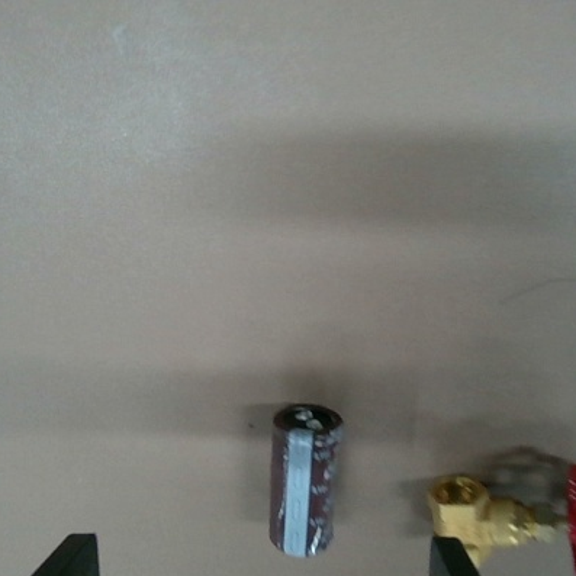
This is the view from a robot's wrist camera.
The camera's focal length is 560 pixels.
The real-world width of the capacitor at column 305, row 428 is close to 2.6 centimetres.
At its longest, the capacitor at column 305, row 428 measures roughly 6.7 centimetres.
The camera's distance to the capacitor at column 305, row 428 comes out to 23.6 centimetres.
